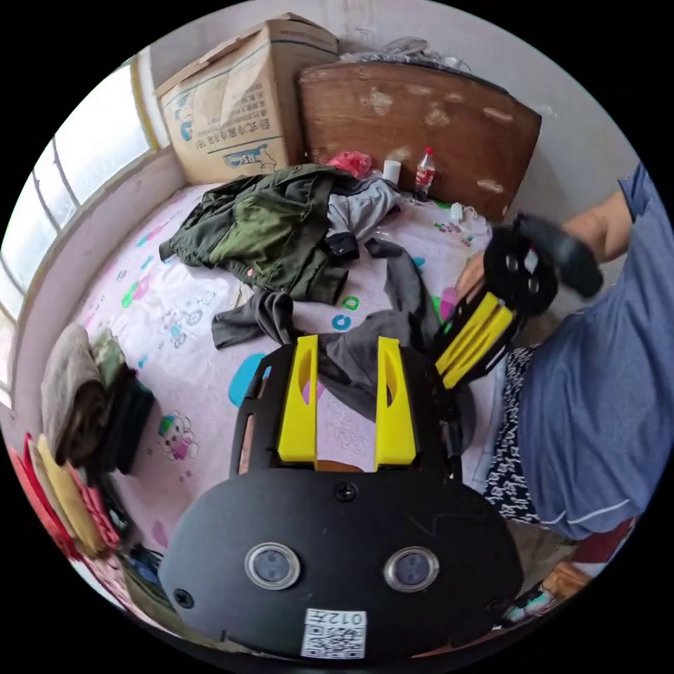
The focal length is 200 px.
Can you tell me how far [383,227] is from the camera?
692 mm

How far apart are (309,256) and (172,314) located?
0.540 metres

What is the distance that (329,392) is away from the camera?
1.474 ft

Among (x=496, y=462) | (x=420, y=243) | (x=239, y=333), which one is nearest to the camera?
(x=496, y=462)

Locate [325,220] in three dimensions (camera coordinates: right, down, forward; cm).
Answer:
(-5.0, -41.1, 59.5)

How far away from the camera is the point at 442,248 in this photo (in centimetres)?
66.2

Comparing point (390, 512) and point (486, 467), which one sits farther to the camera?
point (486, 467)

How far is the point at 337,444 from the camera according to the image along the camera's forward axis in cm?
40.0

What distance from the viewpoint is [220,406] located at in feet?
1.415

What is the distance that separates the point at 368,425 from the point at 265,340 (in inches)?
13.41

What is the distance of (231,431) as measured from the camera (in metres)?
0.407

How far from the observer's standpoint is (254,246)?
21.80 inches

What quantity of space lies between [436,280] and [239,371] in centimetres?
65.3

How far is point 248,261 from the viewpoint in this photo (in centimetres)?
58.8

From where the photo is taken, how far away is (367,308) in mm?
547

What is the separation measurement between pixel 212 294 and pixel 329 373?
0.498 m

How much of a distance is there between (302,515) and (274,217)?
2.332 feet

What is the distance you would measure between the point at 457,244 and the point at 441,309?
379 millimetres

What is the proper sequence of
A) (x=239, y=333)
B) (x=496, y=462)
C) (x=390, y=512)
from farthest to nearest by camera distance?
(x=239, y=333), (x=496, y=462), (x=390, y=512)

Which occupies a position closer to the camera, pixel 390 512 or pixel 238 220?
pixel 390 512

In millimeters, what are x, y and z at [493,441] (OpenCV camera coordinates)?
(382, 248, 365)

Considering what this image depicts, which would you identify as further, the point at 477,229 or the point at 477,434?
the point at 477,229

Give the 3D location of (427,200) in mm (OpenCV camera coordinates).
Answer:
(469, -756, 831)
